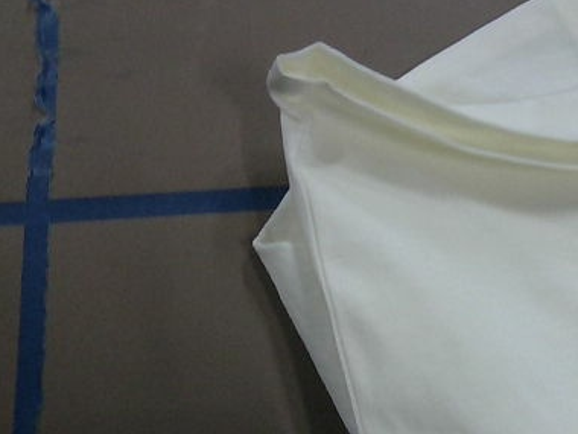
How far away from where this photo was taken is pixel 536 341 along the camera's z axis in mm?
258

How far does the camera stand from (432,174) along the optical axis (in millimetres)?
279

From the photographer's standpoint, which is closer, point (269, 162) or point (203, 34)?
point (269, 162)

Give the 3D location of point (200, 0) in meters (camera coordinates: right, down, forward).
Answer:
(-0.038, -0.094, 0.316)

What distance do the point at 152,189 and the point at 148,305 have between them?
4.7cm

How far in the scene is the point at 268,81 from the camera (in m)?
0.297

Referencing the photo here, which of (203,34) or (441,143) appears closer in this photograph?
(441,143)

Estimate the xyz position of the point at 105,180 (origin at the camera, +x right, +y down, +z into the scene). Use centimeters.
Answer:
(-7.2, -1.4, 28.7)

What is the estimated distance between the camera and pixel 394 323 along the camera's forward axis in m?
0.256

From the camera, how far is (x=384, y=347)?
9.96 inches

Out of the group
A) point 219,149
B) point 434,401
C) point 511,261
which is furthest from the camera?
point 219,149

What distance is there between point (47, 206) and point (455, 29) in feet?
0.610

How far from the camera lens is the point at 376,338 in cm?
25.4

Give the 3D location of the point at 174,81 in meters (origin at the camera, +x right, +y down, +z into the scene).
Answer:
(-0.048, -0.056, 0.302)

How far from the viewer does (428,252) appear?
0.269m

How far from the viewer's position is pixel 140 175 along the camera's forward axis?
11.31 inches

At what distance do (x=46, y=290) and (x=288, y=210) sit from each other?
0.313 ft

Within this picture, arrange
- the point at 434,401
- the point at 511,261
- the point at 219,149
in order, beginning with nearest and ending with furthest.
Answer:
the point at 434,401, the point at 511,261, the point at 219,149

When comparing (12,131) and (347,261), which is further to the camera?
(12,131)

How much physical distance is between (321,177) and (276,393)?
0.084m

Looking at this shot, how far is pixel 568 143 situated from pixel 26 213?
0.218 meters

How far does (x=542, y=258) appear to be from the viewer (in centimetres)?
27.0

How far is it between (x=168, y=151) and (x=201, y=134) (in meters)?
0.015
